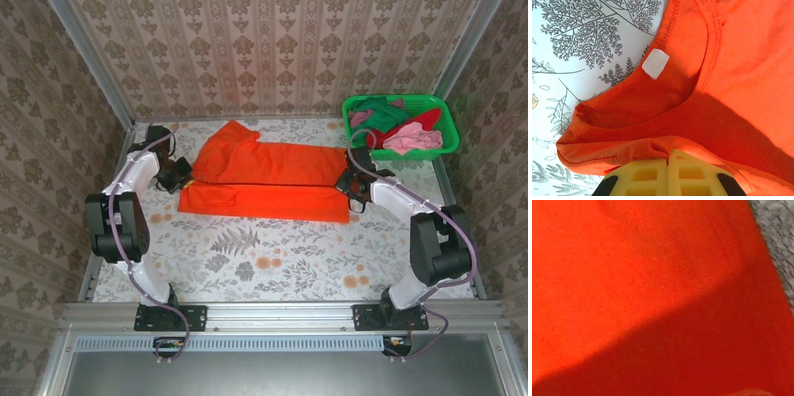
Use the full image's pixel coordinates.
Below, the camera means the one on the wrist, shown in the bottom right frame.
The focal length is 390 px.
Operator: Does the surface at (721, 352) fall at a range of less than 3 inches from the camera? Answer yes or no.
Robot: No
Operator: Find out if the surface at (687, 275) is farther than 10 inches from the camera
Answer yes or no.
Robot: No
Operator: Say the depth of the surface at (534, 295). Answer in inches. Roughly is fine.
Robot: 7 inches
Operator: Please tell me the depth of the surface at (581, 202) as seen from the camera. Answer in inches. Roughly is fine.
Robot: 7 inches
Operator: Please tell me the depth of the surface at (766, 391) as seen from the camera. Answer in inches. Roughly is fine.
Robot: 6 inches
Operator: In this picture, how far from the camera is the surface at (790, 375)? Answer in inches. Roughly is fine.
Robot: 6 inches
